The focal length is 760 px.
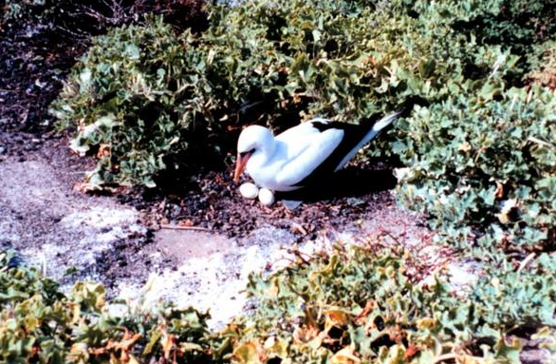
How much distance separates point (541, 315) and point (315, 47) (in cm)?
258

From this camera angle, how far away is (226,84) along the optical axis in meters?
4.61

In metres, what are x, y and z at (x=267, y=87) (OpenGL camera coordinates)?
(-0.07, 0.58, -4.66)

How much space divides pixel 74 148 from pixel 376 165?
71.4 inches

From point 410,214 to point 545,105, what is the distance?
919 millimetres

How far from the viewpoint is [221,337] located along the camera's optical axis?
2982 millimetres

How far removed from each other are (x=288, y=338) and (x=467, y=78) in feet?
8.37

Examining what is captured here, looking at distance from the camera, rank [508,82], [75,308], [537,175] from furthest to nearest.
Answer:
[508,82] > [537,175] > [75,308]

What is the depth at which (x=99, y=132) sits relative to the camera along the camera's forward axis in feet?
14.4

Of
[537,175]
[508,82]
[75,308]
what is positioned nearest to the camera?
[75,308]

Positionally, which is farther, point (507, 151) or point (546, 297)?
point (507, 151)

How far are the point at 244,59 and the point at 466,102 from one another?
4.85ft

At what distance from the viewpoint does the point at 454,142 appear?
393 cm

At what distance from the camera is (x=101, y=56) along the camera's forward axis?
4.70 m

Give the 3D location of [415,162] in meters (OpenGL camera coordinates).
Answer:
(0.74, 0.11, -4.07)

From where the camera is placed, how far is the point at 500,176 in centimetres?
384

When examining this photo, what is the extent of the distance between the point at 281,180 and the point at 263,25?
1.44 m

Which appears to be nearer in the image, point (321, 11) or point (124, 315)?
point (124, 315)

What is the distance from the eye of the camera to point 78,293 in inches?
110

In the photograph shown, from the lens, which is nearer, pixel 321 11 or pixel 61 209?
pixel 61 209

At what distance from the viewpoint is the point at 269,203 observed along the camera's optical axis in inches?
169

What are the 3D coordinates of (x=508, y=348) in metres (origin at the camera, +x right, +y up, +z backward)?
(0.81, -0.58, -2.67)

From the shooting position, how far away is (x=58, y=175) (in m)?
4.46
